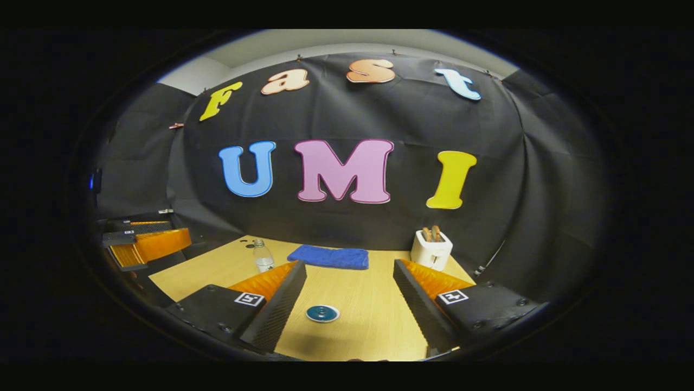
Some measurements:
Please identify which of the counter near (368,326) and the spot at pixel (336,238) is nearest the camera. That's the counter near (368,326).
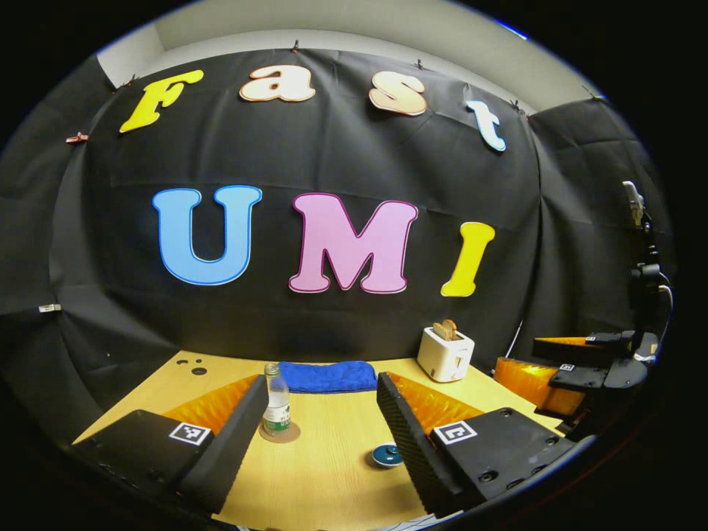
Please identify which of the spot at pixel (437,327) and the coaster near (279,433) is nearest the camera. That's the coaster near (279,433).
